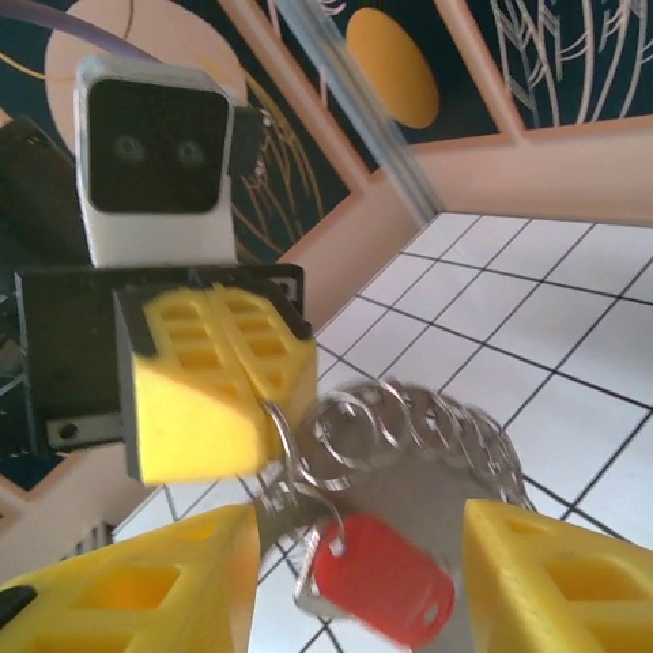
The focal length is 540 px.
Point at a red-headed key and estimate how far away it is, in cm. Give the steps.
Location: (382, 581)
Edge pixels: (355, 618), (409, 541)
Size in pixels = sqrt((409 - 355)^2 + (618 - 541)^2) = 94 px
Actual size ≈ 2.1 cm
Depth = focal length * actual size / size in pixels = 540 * 2.1 / 94 = 12.1 cm
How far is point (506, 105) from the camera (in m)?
0.62
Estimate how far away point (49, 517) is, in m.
0.78
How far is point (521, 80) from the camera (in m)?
0.58
